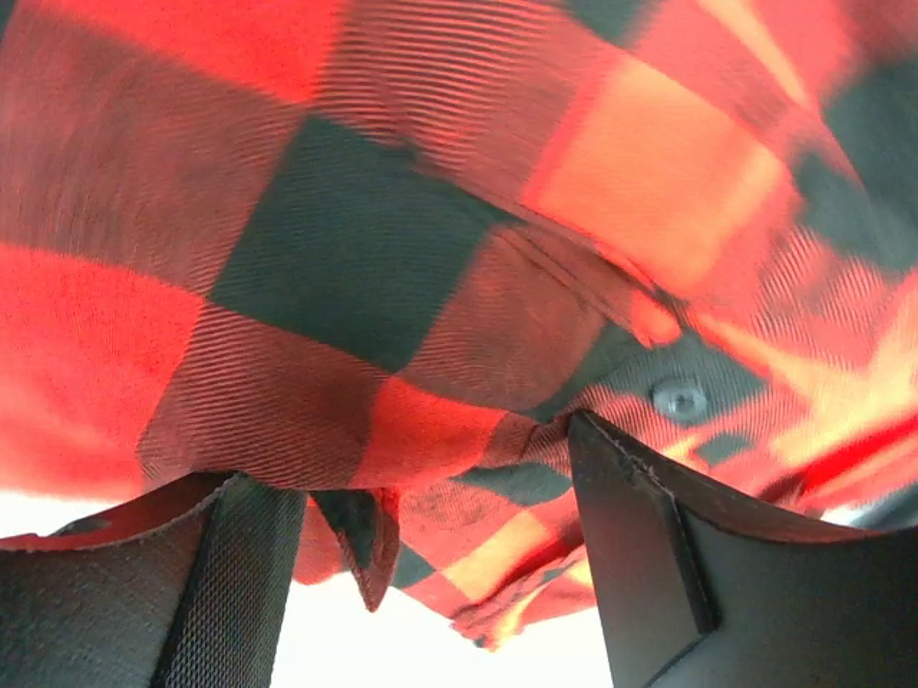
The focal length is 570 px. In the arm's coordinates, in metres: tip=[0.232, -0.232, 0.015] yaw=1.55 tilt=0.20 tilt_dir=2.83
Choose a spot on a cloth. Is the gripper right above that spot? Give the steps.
Cloth: pixel (333, 250)
Spot straight below the gripper: (447, 416)
Offset right in the image ≈ -0.020 m
Offset up in the image ≈ 0.061 m
Image right, in the arm's axes = (cos(yaw), sin(yaw)) = (cos(1.55), sin(1.55)) = (0.021, 1.000)
Image up, in the arm's axes = (-sin(yaw), cos(yaw)) = (-1.000, 0.021)
Move = offset right · image right + offset up · image up = -0.020 · (0.021, 1.000) + 0.061 · (-1.000, 0.021) = (-0.061, -0.019) m
Target = tip + move = (0.232, -0.232) + (-0.061, -0.019) = (0.171, -0.251) m
Distance to move = √((-0.061)² + (-0.019)²) = 0.064 m
Lined up (within 0.02 m)? 0.064 ≥ 0.02, so no
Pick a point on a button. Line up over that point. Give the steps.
Button: pixel (680, 400)
Spot straight below the gripper: (447, 416)
Offset right in the image ≈ 0.055 m
Offset up in the image ≈ 0.016 m
Image right, in the arm's axes = (cos(yaw), sin(yaw)) = (cos(1.55), sin(1.55)) = (0.021, 1.000)
Image up, in the arm's axes = (-sin(yaw), cos(yaw)) = (-1.000, 0.021)
Move = offset right · image right + offset up · image up = 0.055 · (0.021, 1.000) + 0.016 · (-1.000, 0.021) = (-0.015, 0.055) m
Target = tip + move = (0.232, -0.232) + (-0.015, 0.055) = (0.217, -0.177) m
Distance to move = √((-0.015)² + 0.055²) = 0.057 m
Lined up already (within 0.02 m)? 0.057 ≥ 0.02, so no
